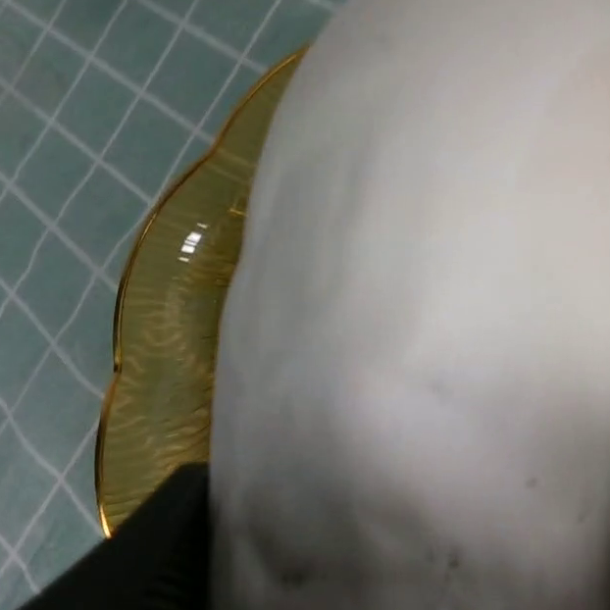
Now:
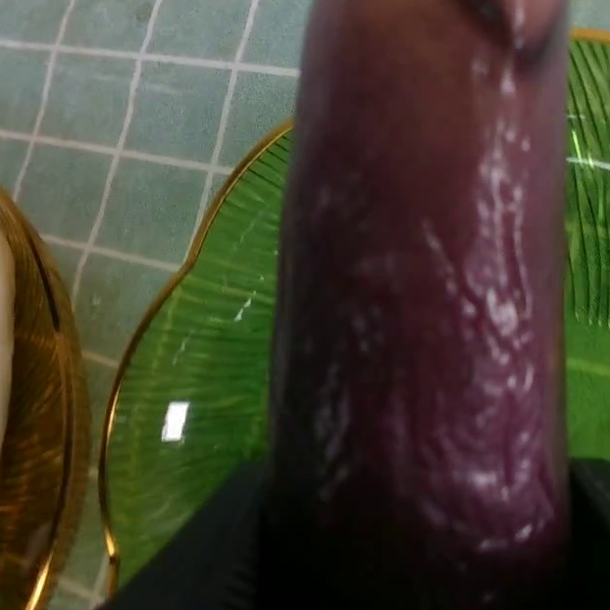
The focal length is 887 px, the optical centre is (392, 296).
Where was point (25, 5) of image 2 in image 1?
out of view
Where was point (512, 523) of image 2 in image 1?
moved
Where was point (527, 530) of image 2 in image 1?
moved
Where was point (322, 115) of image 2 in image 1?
moved
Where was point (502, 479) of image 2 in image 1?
moved
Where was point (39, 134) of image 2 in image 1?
out of view
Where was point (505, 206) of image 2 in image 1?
moved
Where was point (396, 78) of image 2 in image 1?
moved
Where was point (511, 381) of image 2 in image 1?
moved
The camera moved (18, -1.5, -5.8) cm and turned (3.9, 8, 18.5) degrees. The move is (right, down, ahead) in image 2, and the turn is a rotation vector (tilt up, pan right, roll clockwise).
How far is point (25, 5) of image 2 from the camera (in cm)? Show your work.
Match in image 1: out of view, so can't triangulate
Estimated depth ≈ 38.2 cm
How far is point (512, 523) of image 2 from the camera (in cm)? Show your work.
Match in image 1: it moved, so can't triangulate
Estimated depth ≈ 8.8 cm
